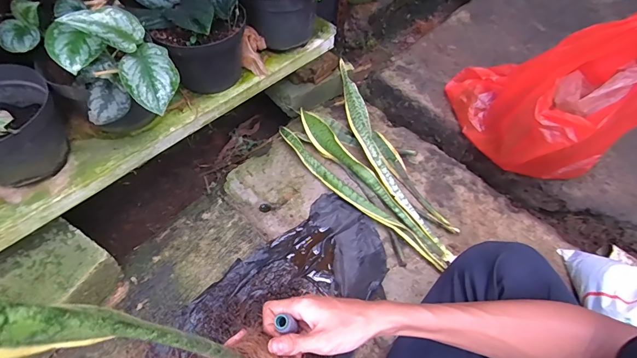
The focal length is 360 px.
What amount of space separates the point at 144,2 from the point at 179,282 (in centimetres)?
51.2

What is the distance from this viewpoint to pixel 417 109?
1010 mm

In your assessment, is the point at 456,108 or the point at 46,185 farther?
the point at 456,108

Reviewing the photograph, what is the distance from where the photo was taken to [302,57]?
0.831 m

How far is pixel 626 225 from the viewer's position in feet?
2.689

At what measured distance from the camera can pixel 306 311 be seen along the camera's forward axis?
0.385 meters

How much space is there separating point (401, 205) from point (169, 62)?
1.695ft

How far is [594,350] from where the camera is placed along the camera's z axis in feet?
1.170

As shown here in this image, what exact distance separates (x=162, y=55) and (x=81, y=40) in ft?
0.352

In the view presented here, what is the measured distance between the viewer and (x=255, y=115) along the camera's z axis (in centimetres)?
101.3

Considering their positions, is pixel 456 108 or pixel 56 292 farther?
pixel 456 108

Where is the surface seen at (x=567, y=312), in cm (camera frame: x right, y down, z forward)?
(26.3, 14.1, 37.7)

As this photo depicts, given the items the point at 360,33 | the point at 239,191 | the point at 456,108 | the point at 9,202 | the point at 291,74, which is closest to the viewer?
the point at 9,202

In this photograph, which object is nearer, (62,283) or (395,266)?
(62,283)

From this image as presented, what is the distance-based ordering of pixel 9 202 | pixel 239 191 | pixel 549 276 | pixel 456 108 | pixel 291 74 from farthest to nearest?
pixel 456 108 → pixel 291 74 → pixel 239 191 → pixel 9 202 → pixel 549 276

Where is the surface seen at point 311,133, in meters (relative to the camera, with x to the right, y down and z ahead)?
(-0.016, -0.106, 0.842)

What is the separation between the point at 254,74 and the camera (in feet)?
2.522

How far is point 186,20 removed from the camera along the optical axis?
61.6 cm

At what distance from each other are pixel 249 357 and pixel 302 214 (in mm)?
430

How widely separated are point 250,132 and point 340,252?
18.44 inches

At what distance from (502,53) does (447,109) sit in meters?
0.410

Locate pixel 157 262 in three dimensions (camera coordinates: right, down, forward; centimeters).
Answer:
(-30.8, 16.0, 68.5)

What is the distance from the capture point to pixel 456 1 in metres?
1.616
